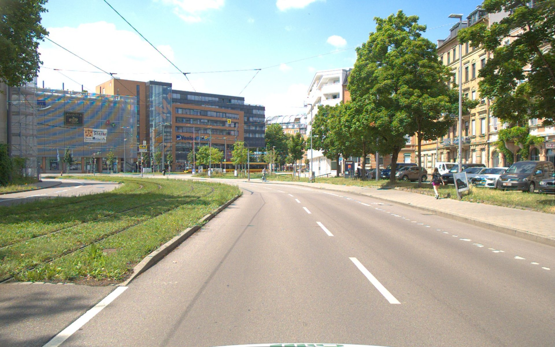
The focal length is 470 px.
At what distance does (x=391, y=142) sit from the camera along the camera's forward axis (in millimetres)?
39228

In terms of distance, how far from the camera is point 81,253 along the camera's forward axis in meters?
7.47

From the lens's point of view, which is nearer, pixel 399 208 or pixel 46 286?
pixel 46 286

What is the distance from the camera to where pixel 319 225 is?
13.0 metres

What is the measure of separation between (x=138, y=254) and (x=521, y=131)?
1885 inches

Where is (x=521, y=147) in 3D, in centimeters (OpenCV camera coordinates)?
(2434, -228, 4744)

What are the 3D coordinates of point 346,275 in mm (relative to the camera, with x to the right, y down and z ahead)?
(937, 1447, 6784)

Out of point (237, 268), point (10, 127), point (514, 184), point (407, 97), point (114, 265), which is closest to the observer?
point (114, 265)

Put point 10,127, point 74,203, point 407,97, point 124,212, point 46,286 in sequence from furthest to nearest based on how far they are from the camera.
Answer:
point 10,127 → point 407,97 → point 74,203 → point 124,212 → point 46,286

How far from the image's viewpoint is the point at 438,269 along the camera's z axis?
24.5 feet

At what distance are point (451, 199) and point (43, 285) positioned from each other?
64.1 feet

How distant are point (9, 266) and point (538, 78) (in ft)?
55.6

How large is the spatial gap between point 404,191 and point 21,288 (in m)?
26.5

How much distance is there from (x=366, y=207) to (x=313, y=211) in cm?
348

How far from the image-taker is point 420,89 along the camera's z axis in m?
31.7

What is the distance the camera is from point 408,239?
1057cm

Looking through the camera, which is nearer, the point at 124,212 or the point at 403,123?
the point at 124,212

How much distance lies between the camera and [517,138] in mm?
47435

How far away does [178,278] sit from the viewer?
661cm

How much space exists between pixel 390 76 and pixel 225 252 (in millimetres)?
25662

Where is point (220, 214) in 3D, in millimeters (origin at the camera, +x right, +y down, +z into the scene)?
(-1981, 1354, 15017)

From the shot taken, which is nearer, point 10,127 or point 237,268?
point 237,268

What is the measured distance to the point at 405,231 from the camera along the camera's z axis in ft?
39.7
